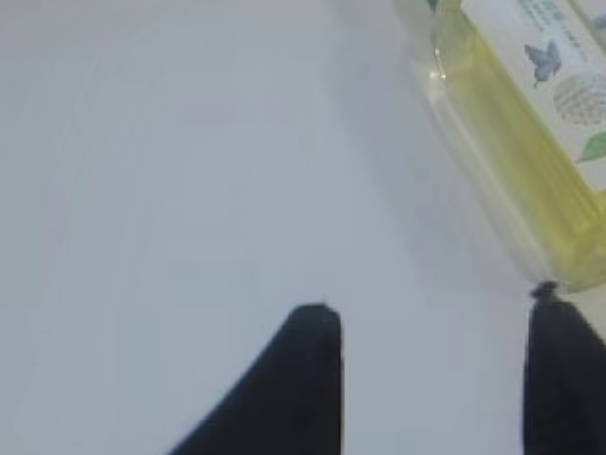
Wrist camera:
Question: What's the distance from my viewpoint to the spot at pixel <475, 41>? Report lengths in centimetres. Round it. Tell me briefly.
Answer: Relative to the camera, the spot at pixel <475, 41> sits at a depth of 39 cm.

